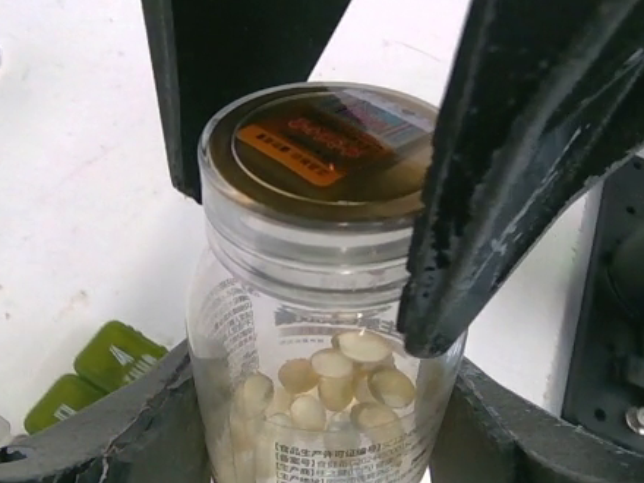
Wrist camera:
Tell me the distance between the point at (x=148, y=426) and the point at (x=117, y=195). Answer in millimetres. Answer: I'd say 250 mm.
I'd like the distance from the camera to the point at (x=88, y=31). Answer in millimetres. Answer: That's 376 mm.
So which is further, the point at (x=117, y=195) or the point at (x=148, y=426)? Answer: Looks like the point at (x=117, y=195).
